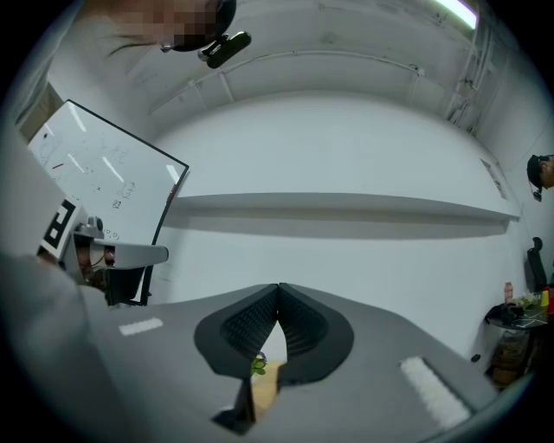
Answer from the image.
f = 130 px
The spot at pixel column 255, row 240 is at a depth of 26.0 inches.
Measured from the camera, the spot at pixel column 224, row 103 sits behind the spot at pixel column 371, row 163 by 31.8 inches.
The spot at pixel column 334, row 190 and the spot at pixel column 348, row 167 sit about 6.6 inches from each other.
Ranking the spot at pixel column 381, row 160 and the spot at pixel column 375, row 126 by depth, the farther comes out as the spot at pixel column 375, row 126.
